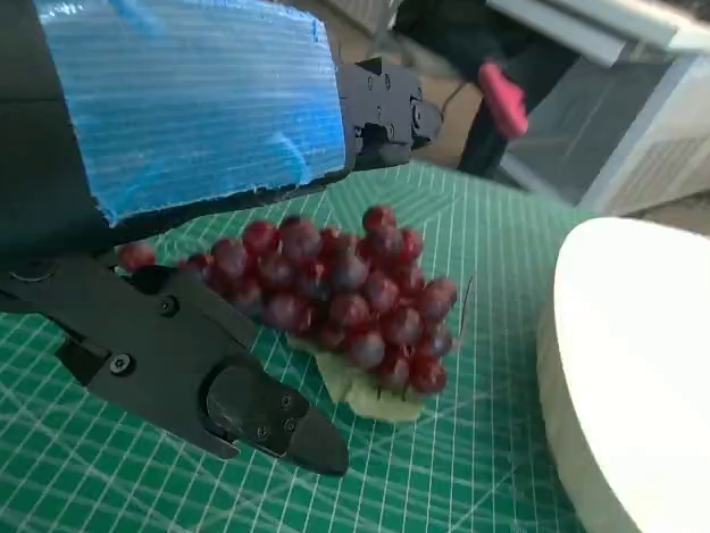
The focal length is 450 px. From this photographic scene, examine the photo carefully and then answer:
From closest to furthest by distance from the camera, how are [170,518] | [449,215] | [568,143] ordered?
[170,518], [449,215], [568,143]

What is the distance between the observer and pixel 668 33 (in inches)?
43.82

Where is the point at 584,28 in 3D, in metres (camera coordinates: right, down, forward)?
(0.611, -0.632, 1.177)

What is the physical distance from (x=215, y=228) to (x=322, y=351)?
119mm

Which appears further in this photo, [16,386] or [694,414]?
[694,414]

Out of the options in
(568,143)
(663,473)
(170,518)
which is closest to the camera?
(170,518)

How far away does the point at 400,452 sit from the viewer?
20.0cm

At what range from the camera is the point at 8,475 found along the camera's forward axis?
0.522 feet

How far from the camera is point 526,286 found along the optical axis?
0.304 meters

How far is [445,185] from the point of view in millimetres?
382

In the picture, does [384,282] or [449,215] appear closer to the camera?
[384,282]

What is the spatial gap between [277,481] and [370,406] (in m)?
0.050

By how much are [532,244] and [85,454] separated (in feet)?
1.022

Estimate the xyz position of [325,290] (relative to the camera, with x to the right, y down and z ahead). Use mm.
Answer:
(-13, 11, 198)

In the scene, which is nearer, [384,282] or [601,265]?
[384,282]

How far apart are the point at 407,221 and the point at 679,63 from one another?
1419mm

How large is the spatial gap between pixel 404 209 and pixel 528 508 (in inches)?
8.35

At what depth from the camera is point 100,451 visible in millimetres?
171

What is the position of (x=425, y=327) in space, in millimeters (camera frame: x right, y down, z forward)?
(32, 28, 204)

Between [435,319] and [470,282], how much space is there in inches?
3.86

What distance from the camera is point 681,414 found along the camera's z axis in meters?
0.256

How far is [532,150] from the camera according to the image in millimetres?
1575

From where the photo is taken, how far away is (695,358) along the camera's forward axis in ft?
0.949
